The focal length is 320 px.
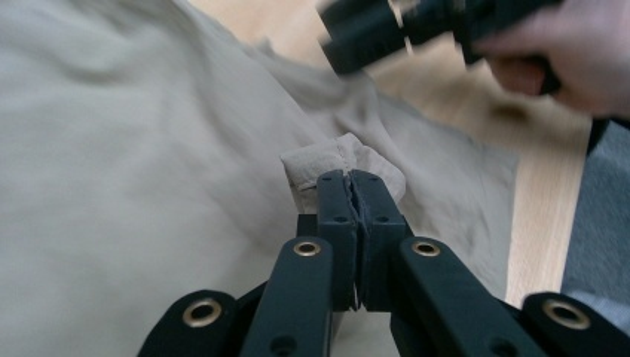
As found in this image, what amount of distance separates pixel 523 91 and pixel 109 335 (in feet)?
0.87

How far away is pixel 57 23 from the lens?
232 millimetres

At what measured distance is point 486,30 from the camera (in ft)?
0.46

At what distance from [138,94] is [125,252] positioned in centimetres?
10.5

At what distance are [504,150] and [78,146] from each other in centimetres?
26.6

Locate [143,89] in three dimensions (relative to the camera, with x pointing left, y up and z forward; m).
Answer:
(0.110, 0.057, 0.207)

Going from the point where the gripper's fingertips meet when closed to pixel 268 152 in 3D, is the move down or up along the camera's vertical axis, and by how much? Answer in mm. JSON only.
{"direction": "up", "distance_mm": 22}

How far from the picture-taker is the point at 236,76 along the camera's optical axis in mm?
216

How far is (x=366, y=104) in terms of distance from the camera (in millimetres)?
215

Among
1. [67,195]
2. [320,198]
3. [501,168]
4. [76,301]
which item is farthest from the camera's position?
[501,168]

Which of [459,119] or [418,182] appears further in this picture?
[459,119]

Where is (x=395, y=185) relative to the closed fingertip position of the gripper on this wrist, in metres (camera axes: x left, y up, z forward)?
(-0.028, 0.003, 0.038)

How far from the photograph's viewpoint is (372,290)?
0.08m

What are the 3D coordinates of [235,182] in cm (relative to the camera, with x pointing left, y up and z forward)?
(4.4, -0.2, 18.1)

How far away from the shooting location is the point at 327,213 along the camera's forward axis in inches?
3.34

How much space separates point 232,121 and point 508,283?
0.590 feet

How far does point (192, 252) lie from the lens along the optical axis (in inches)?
6.32

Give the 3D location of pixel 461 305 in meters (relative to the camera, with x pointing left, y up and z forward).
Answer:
(-0.026, -0.022, 0.055)

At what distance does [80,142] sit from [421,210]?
19.7cm

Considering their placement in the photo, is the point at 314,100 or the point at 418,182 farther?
the point at 314,100

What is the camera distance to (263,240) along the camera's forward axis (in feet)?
0.55

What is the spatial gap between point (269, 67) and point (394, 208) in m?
0.17

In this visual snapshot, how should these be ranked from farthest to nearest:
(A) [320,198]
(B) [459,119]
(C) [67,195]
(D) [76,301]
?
(B) [459,119], (C) [67,195], (D) [76,301], (A) [320,198]

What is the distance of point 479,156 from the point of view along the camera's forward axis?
0.21 meters

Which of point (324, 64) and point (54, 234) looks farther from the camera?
point (324, 64)

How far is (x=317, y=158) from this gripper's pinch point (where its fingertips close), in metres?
0.04

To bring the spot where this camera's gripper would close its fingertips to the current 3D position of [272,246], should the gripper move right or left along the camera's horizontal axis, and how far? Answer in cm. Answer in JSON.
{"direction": "left", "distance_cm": 3.2}
